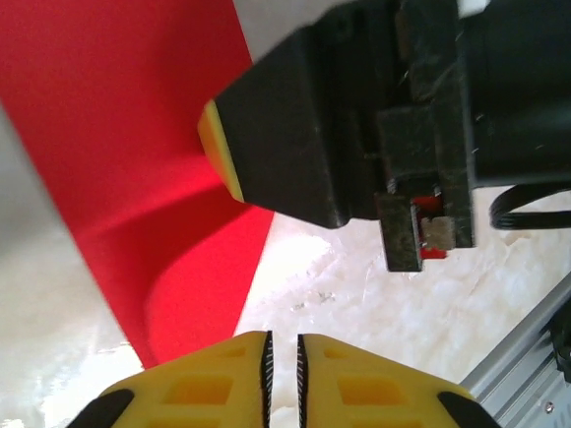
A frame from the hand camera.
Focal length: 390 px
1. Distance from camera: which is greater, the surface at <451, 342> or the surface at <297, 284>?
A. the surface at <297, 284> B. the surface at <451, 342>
B
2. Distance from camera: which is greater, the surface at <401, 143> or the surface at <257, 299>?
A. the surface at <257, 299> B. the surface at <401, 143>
A
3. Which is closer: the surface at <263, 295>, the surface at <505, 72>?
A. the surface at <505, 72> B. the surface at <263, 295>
A
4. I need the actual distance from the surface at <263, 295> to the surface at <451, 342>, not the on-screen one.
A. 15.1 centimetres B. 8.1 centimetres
A
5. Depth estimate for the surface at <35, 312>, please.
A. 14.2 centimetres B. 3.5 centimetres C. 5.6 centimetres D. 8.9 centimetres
A
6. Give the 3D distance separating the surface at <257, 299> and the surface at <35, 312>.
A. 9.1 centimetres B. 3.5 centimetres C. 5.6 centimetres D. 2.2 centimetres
A
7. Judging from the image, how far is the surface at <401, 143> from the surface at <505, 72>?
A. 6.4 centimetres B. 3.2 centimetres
B
